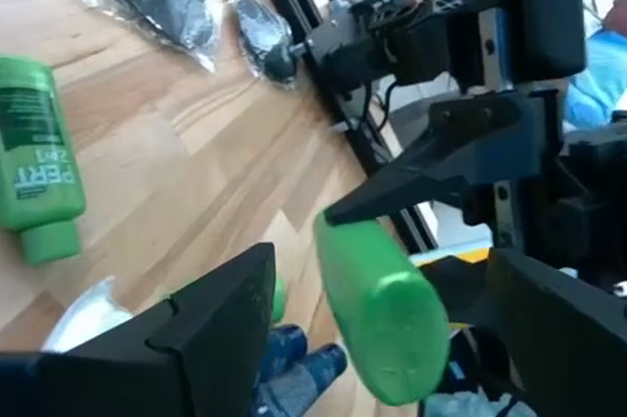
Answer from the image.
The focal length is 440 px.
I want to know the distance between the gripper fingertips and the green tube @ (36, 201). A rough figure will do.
~17 cm
